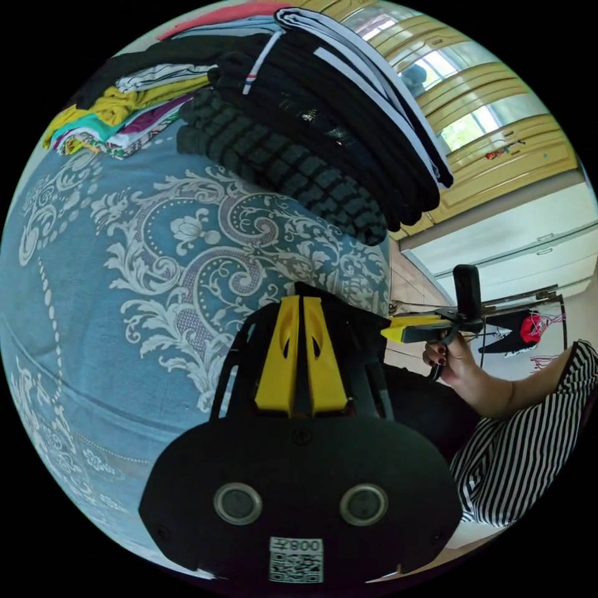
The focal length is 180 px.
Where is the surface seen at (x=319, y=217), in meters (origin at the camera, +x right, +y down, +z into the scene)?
(0.033, -0.149, 0.277)

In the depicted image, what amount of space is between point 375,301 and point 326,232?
152mm

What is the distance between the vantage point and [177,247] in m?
0.172

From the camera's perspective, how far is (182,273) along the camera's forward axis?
0.173 metres

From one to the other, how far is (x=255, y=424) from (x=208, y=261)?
19.2 centimetres

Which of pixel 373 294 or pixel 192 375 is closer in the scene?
pixel 192 375

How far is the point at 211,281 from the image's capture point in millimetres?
188

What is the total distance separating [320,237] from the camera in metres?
0.270

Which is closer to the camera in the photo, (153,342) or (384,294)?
(153,342)

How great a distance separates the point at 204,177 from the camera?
19.3cm

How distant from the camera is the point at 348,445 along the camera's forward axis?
4.3 cm

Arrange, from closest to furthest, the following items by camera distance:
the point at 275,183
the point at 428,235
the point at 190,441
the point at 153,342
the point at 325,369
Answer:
the point at 190,441
the point at 325,369
the point at 153,342
the point at 275,183
the point at 428,235

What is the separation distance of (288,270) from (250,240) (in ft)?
0.212

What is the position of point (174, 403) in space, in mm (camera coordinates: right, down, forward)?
(-142, 111, 147)

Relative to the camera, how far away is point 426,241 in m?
1.359

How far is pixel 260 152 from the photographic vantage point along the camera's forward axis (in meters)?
0.183

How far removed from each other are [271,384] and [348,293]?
23.4 centimetres

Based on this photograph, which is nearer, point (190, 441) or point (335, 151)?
point (190, 441)

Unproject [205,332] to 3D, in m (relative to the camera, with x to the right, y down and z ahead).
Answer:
(-0.106, 0.032, 0.178)

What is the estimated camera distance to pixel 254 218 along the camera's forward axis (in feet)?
0.732

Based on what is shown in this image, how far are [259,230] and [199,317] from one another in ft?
0.453

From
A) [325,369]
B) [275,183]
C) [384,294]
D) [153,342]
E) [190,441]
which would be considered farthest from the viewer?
[384,294]

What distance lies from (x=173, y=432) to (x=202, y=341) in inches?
4.76
